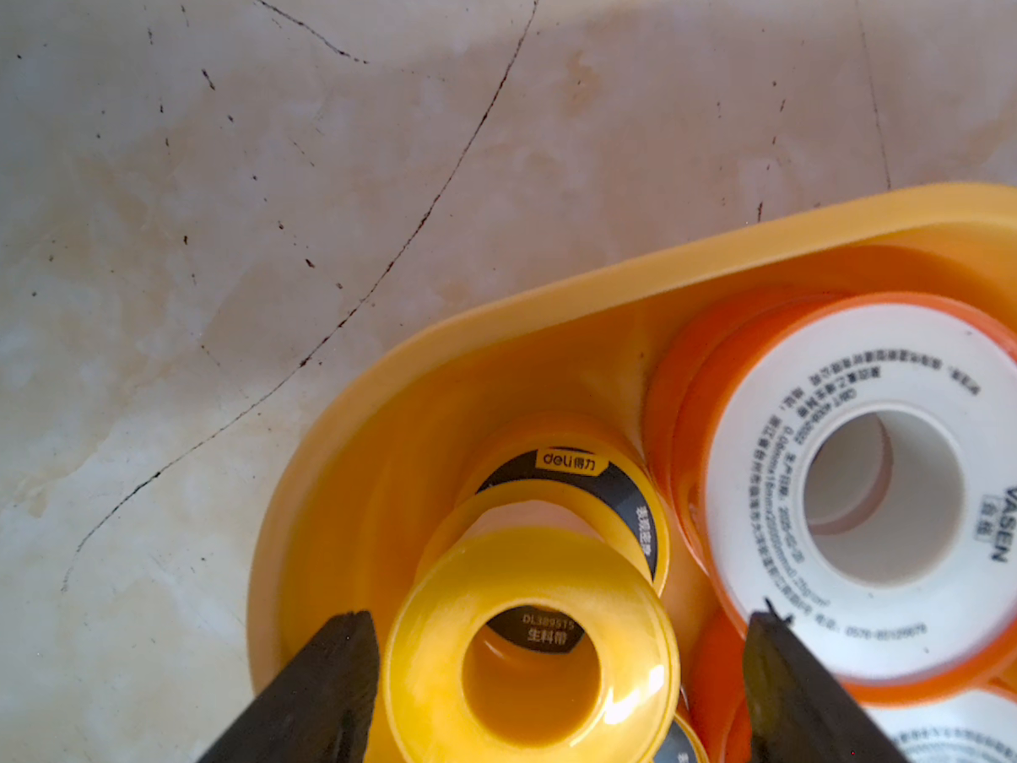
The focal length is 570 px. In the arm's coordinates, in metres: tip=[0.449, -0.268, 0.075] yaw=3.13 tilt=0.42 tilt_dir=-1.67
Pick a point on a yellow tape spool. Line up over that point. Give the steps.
Yellow tape spool: at (440, 684)
Where the gripper would land: (543, 623)
Offset right in the picture ≈ -0.018 m
Offset up in the picture ≈ -0.009 m
Picture right, in the arm's axes = (cos(yaw), sin(yaw)) = (cos(3.13), sin(3.13)) = (-1.000, 0.012)
Picture up, in the arm's axes = (-sin(yaw), cos(yaw)) = (-0.012, -1.000)
Move = offset right · picture right + offset up · picture up = -0.018 · (-1.000, 0.012) + (-0.009) · (-0.012, -1.000) = (0.018, 0.009) m
Target = tip + move = (0.449, -0.268) + (0.018, 0.009) = (0.467, -0.259) m
Distance to move = √(0.018² + 0.009²) = 0.02012 m
Lined up already (within 0.02 m)? 0.02012 ≥ 0.02, so no
